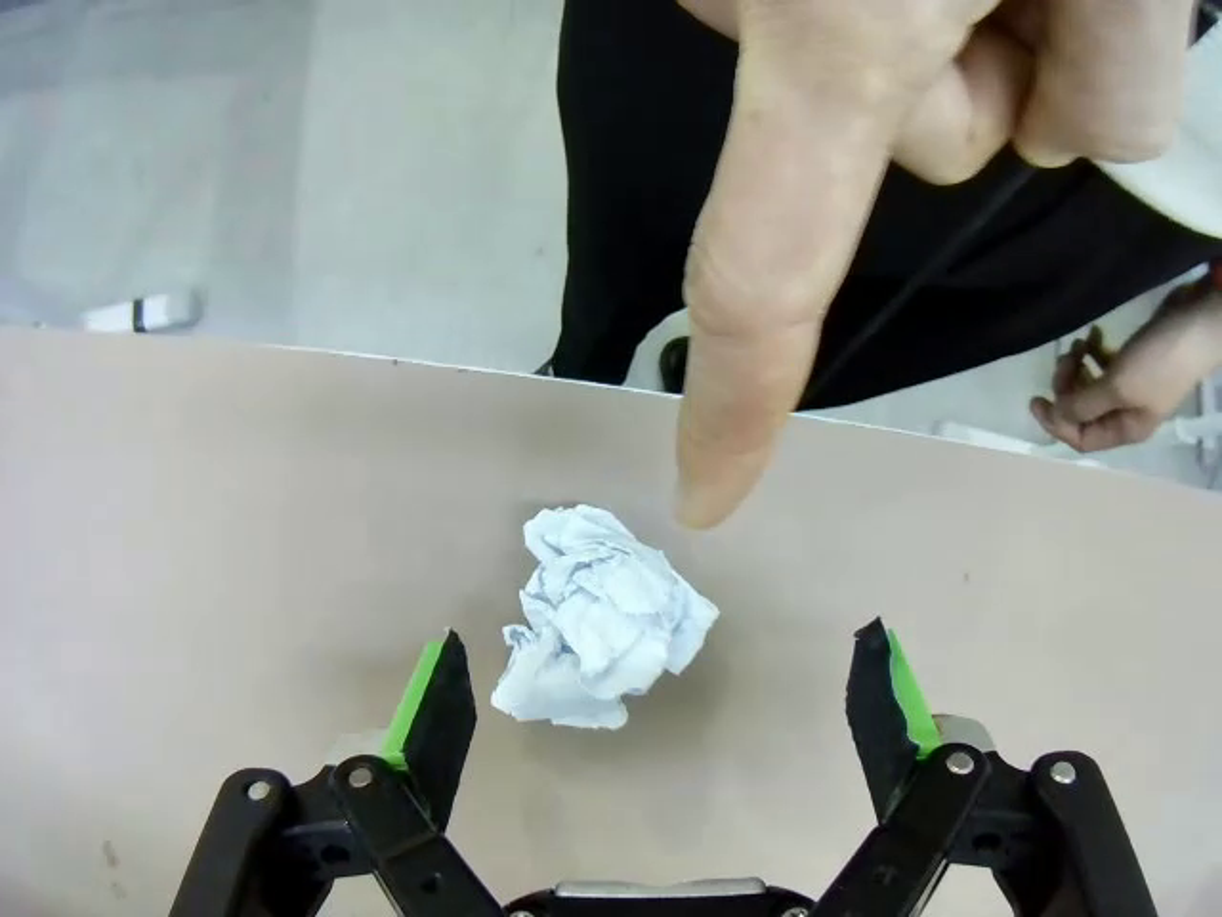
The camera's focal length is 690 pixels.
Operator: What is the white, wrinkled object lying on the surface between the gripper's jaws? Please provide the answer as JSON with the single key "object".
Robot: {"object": "crumpled paper"}
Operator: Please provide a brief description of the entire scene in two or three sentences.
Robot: A crumpled piece of white paper rests on a plain, light-coloured surface, with the black and green jaws of a gripper positioned on either side of it. A person's hand extends from the top of the view with one finger pointing down towards the paper. Beyond the edge of the surface, dark clothing, a pale floor and another hand are visible.
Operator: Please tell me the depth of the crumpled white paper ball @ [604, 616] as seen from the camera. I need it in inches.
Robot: 6.2
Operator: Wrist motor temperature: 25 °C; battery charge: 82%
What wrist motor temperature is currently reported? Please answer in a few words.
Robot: 25 °C
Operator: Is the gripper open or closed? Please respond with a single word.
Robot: Open
